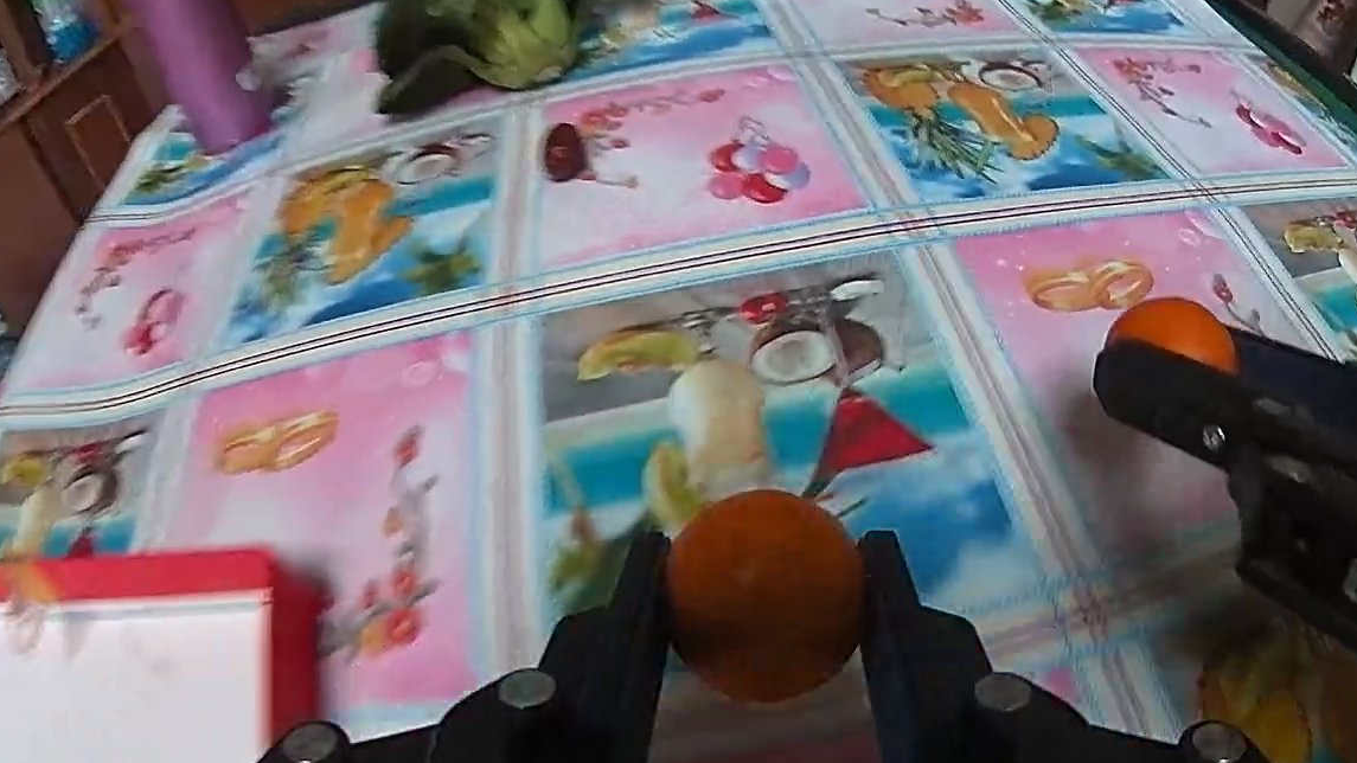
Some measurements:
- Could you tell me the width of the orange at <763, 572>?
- 0.028m.
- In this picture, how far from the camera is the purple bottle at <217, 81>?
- 0.324m.
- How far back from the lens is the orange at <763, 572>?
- 0.100m.
